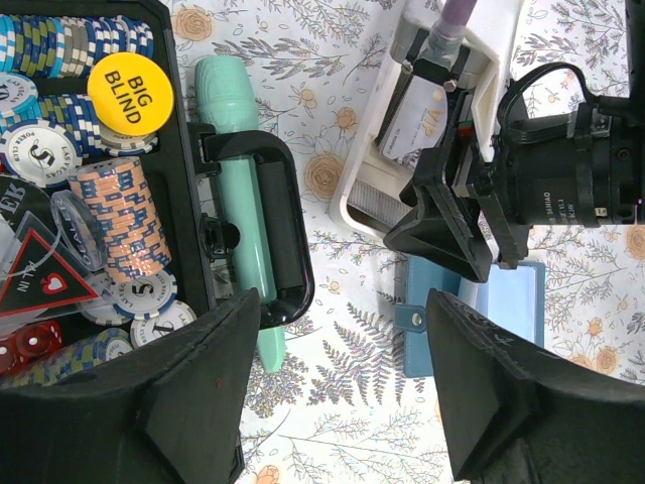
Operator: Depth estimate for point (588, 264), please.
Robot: 43.8 centimeters.
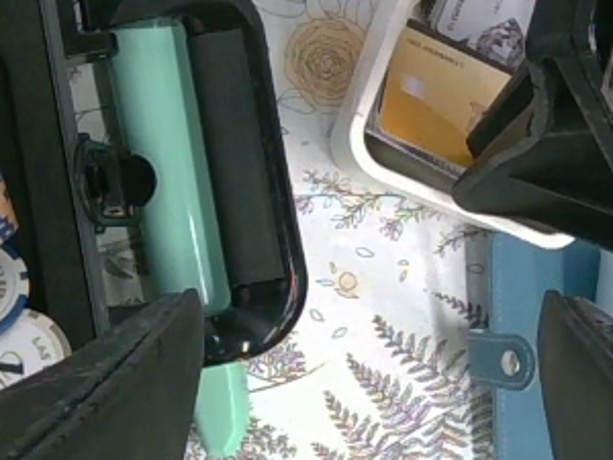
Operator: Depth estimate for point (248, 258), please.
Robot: 30.5 centimeters.
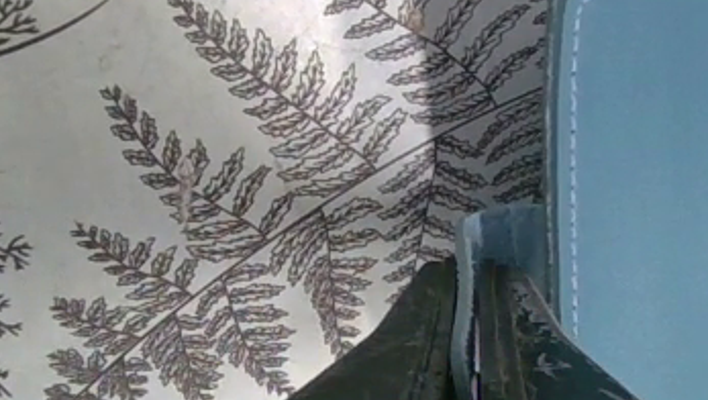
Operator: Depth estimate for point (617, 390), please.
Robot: 8.7 centimeters.
